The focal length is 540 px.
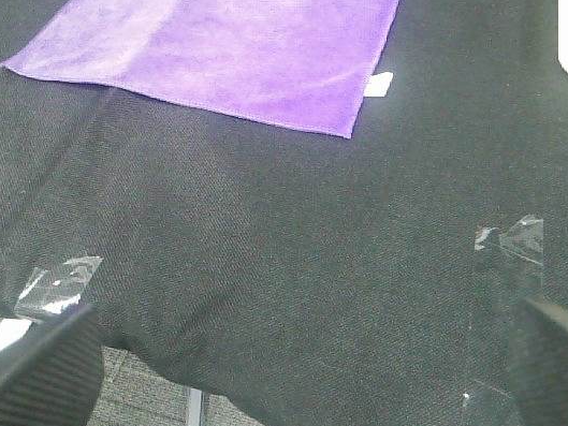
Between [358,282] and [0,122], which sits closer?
[358,282]

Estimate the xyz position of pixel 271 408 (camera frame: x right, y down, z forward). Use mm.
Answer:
(-7, 116, 324)

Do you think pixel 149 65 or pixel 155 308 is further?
pixel 149 65

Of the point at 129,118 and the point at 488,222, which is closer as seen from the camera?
the point at 488,222

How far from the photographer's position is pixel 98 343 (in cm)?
11.9

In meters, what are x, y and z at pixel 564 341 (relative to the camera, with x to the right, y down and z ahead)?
(0.051, 0.023, 0.097)

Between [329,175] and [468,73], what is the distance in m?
0.16

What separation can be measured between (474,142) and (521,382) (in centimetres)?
32.8

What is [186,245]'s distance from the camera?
38.7cm

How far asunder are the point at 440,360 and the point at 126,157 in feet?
0.92

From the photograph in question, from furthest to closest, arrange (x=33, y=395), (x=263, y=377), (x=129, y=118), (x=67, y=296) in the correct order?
(x=129, y=118) > (x=67, y=296) > (x=263, y=377) > (x=33, y=395)

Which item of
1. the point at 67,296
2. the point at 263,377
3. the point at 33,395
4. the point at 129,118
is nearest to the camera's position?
the point at 33,395

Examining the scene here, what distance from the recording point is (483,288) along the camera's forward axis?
1.146ft

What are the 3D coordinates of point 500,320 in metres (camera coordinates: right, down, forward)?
(0.136, 0.067, 0.337)

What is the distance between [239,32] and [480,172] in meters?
0.26

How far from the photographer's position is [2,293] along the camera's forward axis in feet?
1.25

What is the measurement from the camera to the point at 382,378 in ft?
1.06

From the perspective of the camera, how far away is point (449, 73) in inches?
18.01

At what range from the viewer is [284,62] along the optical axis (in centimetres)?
48.3

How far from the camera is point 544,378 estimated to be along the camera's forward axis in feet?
0.34

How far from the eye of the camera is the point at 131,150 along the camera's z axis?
44.0 centimetres

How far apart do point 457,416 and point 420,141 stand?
0.676ft

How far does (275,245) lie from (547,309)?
11.03 inches
